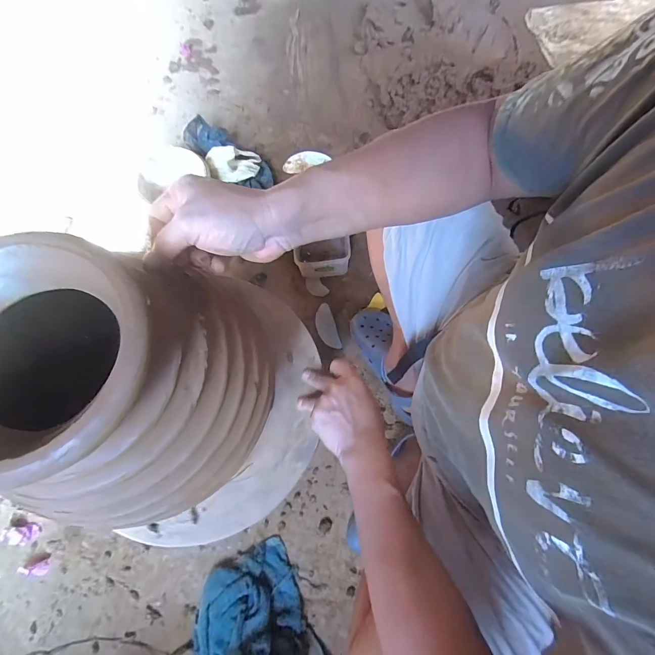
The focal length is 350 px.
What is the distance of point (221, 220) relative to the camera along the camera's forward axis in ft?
0.929

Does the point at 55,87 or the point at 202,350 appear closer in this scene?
the point at 202,350

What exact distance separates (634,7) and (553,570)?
1.717 meters

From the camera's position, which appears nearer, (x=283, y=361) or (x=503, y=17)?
(x=283, y=361)

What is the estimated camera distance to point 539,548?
0.725 feet

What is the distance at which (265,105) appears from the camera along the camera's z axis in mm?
1073

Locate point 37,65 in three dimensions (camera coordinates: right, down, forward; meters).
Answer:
(-1.275, -1.148, 1.542)

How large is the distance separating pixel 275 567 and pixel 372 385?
0.417 m

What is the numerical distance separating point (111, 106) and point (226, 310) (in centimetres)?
145.5

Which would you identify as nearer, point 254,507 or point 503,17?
point 254,507

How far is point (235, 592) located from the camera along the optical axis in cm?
66.2

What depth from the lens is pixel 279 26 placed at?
43.53 inches

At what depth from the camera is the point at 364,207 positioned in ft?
1.078

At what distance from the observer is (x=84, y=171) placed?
1.319m

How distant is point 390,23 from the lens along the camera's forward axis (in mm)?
976

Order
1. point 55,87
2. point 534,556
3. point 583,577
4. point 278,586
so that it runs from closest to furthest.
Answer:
point 583,577
point 534,556
point 278,586
point 55,87

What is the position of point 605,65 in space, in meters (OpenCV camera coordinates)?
(0.180, -0.170, 0.228)

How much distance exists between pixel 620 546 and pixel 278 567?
2.265ft

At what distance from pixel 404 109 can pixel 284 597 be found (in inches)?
45.35

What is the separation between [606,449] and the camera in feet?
0.614

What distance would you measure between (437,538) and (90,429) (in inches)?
16.43

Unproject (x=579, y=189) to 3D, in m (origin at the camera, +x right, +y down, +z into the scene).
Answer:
(0.177, -0.097, 0.246)

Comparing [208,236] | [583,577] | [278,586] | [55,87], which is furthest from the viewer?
[55,87]
